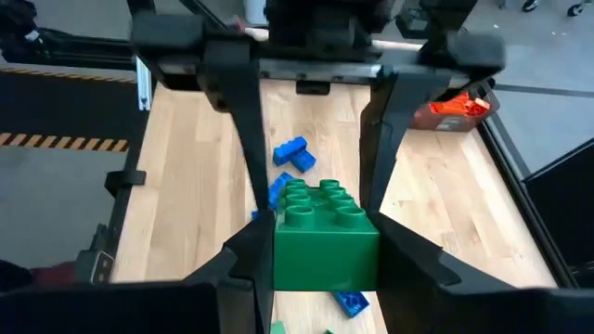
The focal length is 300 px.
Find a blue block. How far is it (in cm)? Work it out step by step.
Pixel: (295, 145)
Endpoints: (273, 159), (305, 141)
Apparent size = sqrt((305 - 273)^2 + (159 - 141)^2) = 37 px
Actual size ≈ 6.8 cm
Depth = focal length * actual size / apparent size = 300 * 6.8 / 37 = 55.1 cm
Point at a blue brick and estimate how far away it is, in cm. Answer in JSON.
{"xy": [303, 160], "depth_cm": 55.0}
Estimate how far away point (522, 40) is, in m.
2.75
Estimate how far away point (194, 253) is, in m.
0.45
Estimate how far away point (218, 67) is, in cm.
13.4
